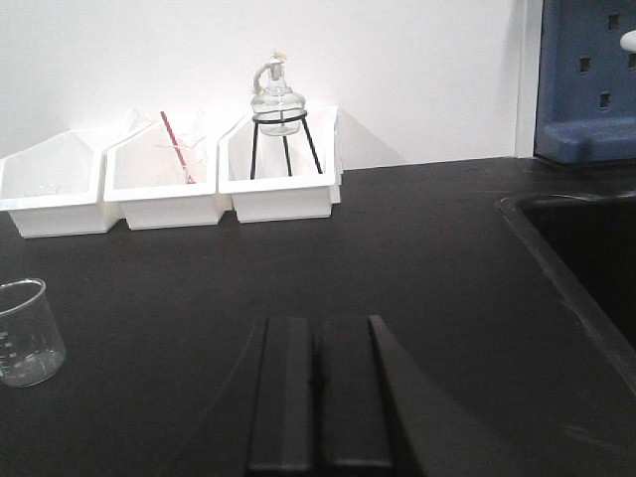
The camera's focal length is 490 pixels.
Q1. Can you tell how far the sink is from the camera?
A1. roughly 24.2 inches

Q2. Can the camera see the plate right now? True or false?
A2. false

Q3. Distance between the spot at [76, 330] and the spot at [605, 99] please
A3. roughly 32.2 inches

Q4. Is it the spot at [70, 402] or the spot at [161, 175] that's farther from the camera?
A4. the spot at [161, 175]

